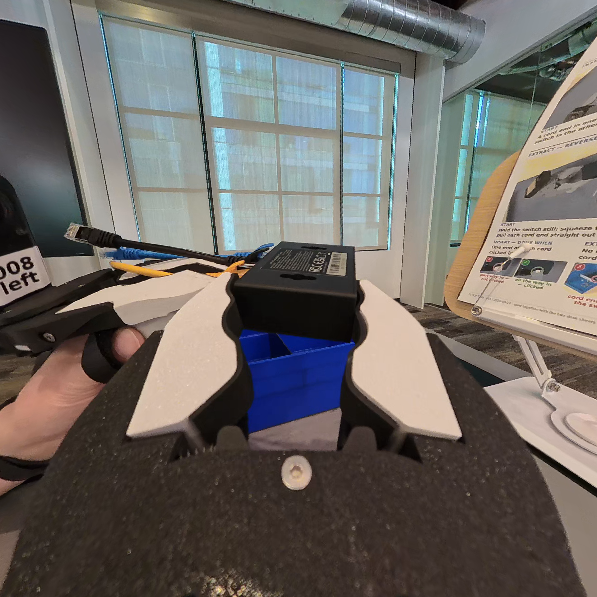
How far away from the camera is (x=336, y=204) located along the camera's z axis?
3121 millimetres

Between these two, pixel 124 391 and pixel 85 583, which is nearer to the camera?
pixel 85 583

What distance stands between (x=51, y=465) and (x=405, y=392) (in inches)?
3.30

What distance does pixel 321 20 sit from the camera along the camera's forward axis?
6.628ft

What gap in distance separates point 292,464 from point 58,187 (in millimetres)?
1714

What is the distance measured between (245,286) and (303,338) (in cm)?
42.9

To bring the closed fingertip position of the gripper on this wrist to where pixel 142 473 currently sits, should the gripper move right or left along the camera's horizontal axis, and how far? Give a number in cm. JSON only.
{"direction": "left", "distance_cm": 3.1}

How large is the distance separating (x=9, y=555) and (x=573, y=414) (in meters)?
0.58

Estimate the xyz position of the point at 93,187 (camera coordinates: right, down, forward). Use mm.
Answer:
(-1687, -909, 2061)

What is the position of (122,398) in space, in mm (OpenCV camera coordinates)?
(-46, 26, 65)

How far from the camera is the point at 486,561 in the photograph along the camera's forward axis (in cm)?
3.9

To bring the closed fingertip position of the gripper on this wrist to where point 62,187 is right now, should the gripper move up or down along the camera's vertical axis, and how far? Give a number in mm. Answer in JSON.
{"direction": "up", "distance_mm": 523}

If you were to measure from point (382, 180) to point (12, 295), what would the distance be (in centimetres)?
366.9

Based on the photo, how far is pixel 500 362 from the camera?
46.0 centimetres

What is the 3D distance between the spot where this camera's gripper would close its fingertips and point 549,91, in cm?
550.0

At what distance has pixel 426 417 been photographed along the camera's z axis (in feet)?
0.21

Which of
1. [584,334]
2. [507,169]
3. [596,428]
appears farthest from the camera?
[507,169]

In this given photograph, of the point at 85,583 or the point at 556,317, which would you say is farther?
the point at 556,317

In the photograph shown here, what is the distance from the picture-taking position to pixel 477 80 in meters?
2.48

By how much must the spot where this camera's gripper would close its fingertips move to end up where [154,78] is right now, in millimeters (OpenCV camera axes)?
(-1306, -1982, 2129)

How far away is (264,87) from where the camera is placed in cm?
258.2

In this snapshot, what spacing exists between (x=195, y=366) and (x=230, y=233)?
2894mm

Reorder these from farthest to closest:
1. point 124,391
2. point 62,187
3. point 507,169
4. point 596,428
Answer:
point 62,187, point 507,169, point 596,428, point 124,391

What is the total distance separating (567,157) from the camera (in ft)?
0.92

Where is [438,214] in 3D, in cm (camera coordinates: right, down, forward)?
(182.5, -109.3, 325.6)

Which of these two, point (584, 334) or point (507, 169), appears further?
point (507, 169)

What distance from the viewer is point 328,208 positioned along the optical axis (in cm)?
309.4
